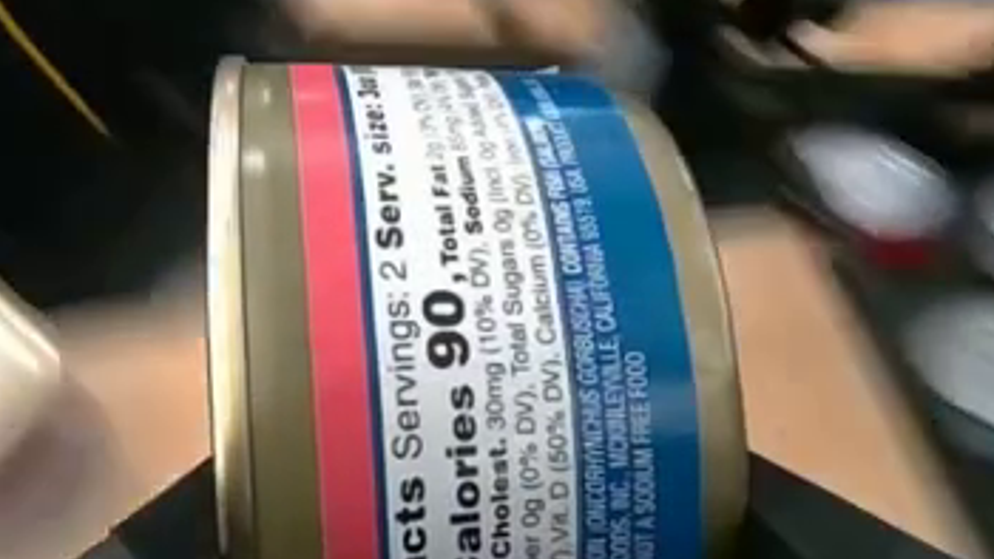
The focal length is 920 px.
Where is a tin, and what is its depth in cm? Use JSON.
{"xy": [475, 364], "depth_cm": 7.9}
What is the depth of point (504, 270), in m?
0.082
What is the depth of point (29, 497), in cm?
32.3
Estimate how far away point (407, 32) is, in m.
0.812
